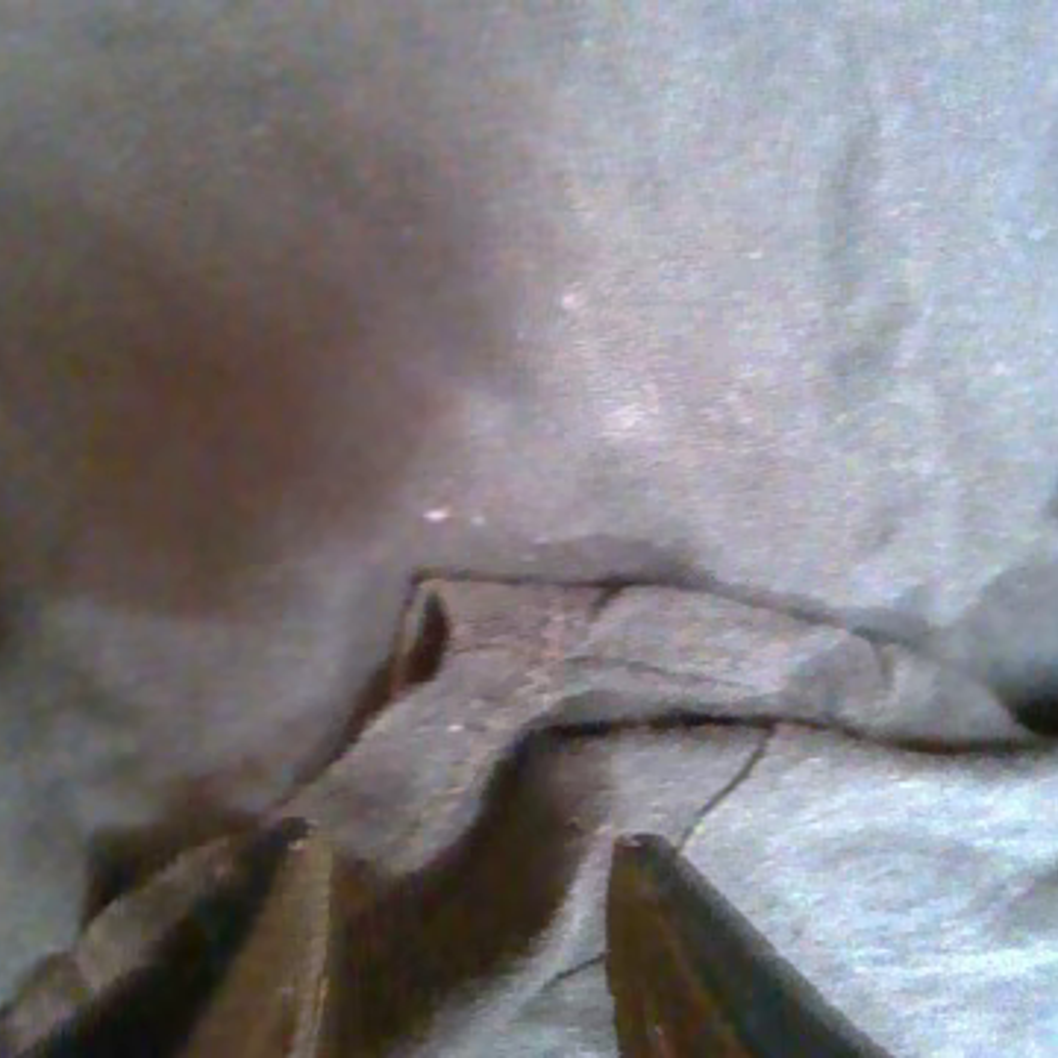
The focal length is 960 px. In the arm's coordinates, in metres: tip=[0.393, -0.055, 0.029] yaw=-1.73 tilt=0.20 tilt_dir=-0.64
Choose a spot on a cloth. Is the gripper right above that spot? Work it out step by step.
Cloth: pixel (107, 324)
Where the gripper would land: (446, 740)
Error right in the picture ≈ -0.040 m
Error up in the picture ≈ 0.051 m
Picture right, in the arm's axes = (cos(yaw), sin(yaw)) = (cos(-1.73), sin(-1.73)) = (-0.159, -0.987)
Picture up, in the arm's axes = (-sin(yaw), cos(yaw)) = (0.987, -0.159)
Move = error right × picture right + error up × picture up = -0.040 × (-0.159, -0.987) + 0.051 × (0.987, -0.159) = (0.057, 0.031) m
Goal = tip + move = (0.393, -0.055) + (0.057, 0.031) = (0.450, -0.024) m
Length of the move = √(0.057² + 0.031²) = 0.065 m
Lined up (within 0.02 m)? 0.065 ≥ 0.02, so no
